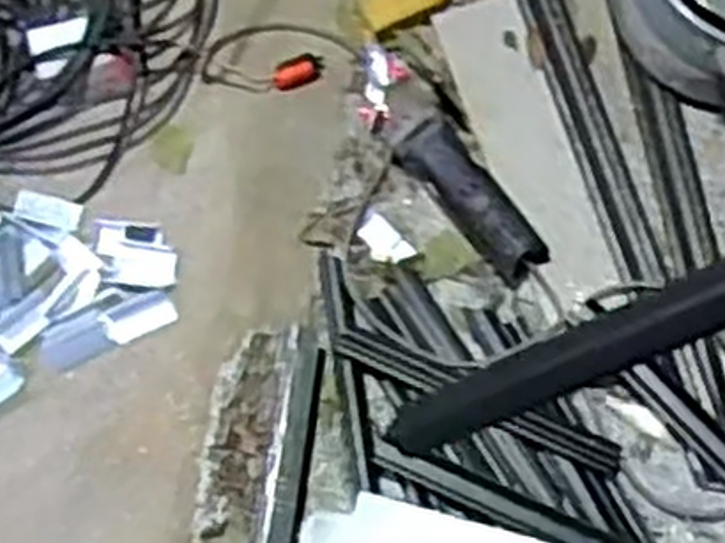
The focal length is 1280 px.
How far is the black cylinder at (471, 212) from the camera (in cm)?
131.4
